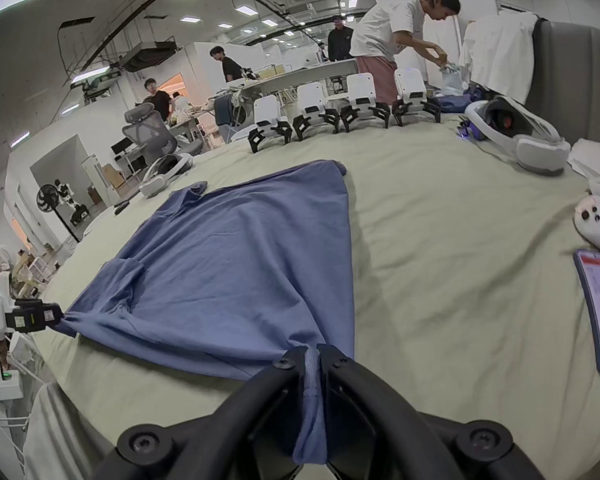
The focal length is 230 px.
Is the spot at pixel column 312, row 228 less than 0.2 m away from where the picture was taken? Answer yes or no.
no
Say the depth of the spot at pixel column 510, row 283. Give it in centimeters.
16.7 cm
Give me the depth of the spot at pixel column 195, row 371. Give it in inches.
7.3 in
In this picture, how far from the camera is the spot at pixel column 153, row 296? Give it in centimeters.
29.7 cm
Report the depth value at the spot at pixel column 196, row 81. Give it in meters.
5.581 m
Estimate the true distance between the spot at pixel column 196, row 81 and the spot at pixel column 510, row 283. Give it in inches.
316.6 in
